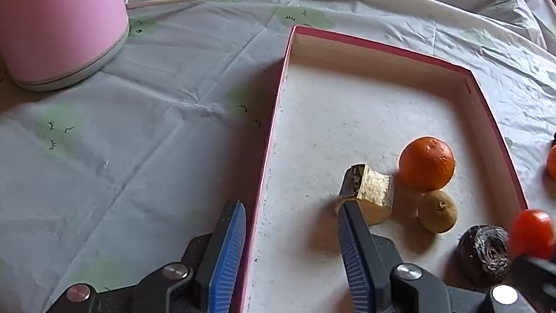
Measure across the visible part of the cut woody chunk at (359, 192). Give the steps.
Actual size: about 3.1 cm
Opposite edges: (341, 186), (392, 203)
Size in pixels = sqrt((392 - 341)^2 + (203 - 186)^2) = 54 px
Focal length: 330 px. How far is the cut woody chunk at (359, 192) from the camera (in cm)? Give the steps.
Depth = focal length * actual size / size in pixels = 330 * 3.1 / 54 = 18.9 cm
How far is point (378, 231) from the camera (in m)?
0.194
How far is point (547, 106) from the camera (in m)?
0.337
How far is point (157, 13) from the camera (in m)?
0.343
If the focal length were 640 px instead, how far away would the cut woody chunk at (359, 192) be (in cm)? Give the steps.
Depth = focal length * actual size / size in pixels = 640 * 3.1 / 54 = 36.7 cm
